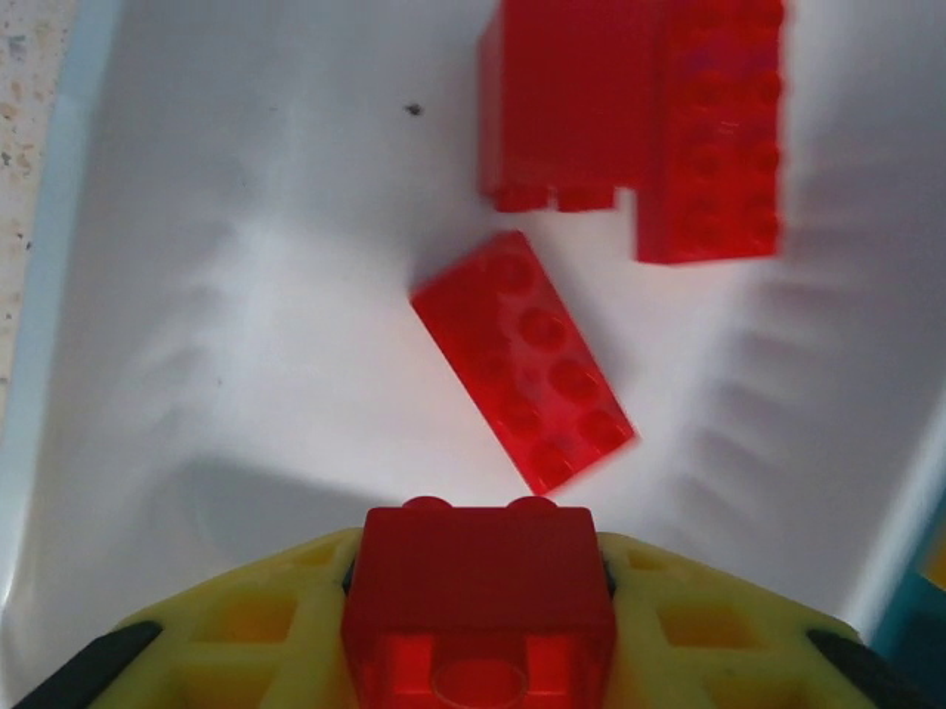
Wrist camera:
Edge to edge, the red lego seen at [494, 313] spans 31 mm.
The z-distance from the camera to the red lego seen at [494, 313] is 137 mm.
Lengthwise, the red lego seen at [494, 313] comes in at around 62 mm.
